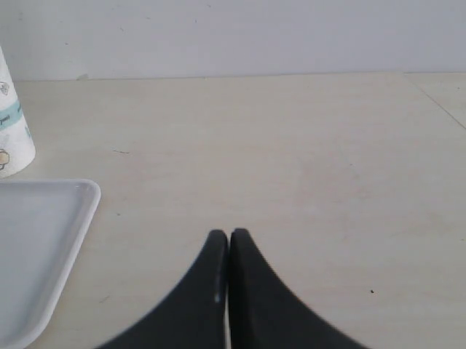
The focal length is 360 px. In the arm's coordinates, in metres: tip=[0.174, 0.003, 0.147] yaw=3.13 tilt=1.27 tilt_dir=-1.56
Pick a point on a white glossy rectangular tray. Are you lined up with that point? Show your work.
White glossy rectangular tray: at (46, 214)
Spot straight below the gripper: below the image
Offset right in the image ≈ -0.189 m
Offset up in the image ≈ 0.178 m
Image right, in the arm's axes = (cos(yaw), sin(yaw)) = (cos(3.13), sin(3.13)) = (-1.000, 0.012)
Image up, in the arm's axes = (-sin(yaw), cos(yaw)) = (-0.012, -1.000)
Move = offset right * image right + offset up * image up = -0.189 * (-1.000, 0.012) + 0.178 * (-0.012, -1.000) = (0.187, -0.180) m
Goal = tip + move = (0.174, 0.003) + (0.187, -0.180) = (0.361, -0.177) m
Distance to move = sqrt(0.187^2 + (-0.180)^2) = 0.260 m
Lined up (within 0.02 m)? 0.260 >= 0.02, so no
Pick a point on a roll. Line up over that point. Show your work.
Roll: at (17, 145)
Spot straight below the gripper: below the image
Offset right in the image ≈ -0.249 m
Offset up in the image ≈ 0.262 m
Image right, in the arm's axes = (cos(yaw), sin(yaw)) = (cos(3.13), sin(3.13)) = (-1.000, 0.012)
Image up, in the arm's axes = (-sin(yaw), cos(yaw)) = (-0.012, -1.000)
Move = offset right * image right + offset up * image up = -0.249 * (-1.000, 0.012) + 0.262 * (-0.012, -1.000) = (0.246, -0.265) m
Goal = tip + move = (0.174, 0.003) + (0.246, -0.265) = (0.420, -0.262) m
Distance to move = sqrt(0.246^2 + (-0.265)^2) = 0.362 m
Lined up before moving (within 0.02 m)? 0.362 >= 0.02, so no
